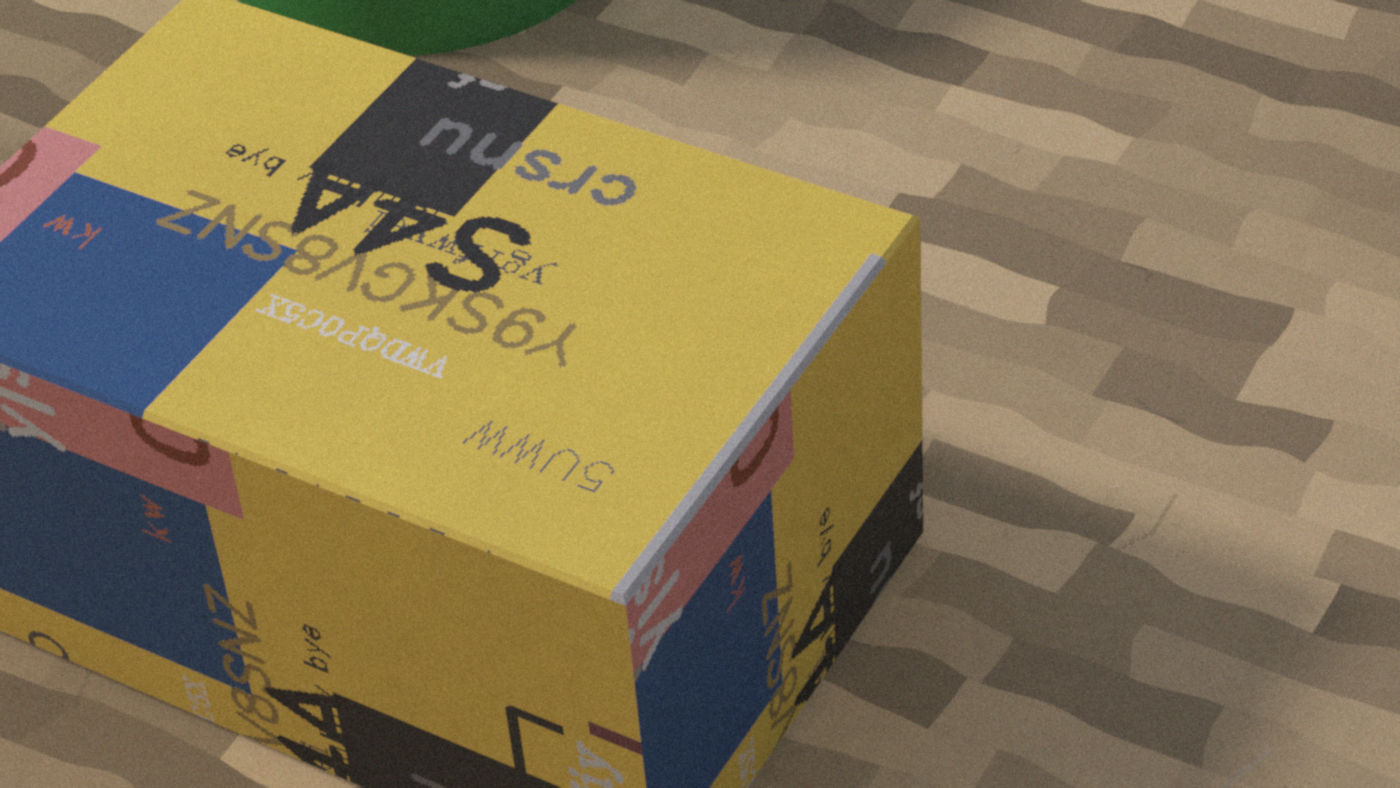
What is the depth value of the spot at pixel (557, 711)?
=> 39.4 cm.
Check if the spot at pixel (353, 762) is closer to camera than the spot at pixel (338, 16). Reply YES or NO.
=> YES.
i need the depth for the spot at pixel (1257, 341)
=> 49.1 cm.
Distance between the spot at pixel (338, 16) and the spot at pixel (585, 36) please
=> 4.5 cm.
